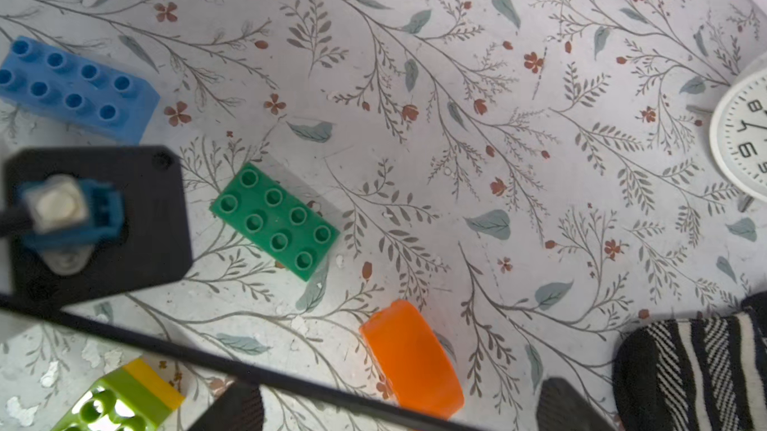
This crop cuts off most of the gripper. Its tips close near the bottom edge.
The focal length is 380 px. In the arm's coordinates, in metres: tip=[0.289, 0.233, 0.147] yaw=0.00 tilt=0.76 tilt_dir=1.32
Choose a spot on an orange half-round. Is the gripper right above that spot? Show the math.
Orange half-round: pixel (410, 359)
Spot straight below the gripper: (349, 343)
Offset right in the picture: about 0.028 m
Offset up in the picture: about -0.004 m
Picture right, in the arm's axes = (cos(yaw), sin(yaw)) = (cos(0.00), sin(0.00)) = (1.000, 0.000)
Picture up, in the arm's axes = (-sin(yaw), cos(yaw)) = (0.000, 1.000)
Move = offset right * picture right + offset up * picture up = 0.028 * (1.000, 0.000) + (-0.004) * (0.000, 1.000) = (0.028, -0.004) m
New position = tip + move = (0.289, 0.233) + (0.028, -0.004) = (0.317, 0.229) m
Distance to move = sqrt(0.028^2 + (-0.004)^2) = 0.028 m
Lined up (within 0.02 m)? 0.028 >= 0.02, so no
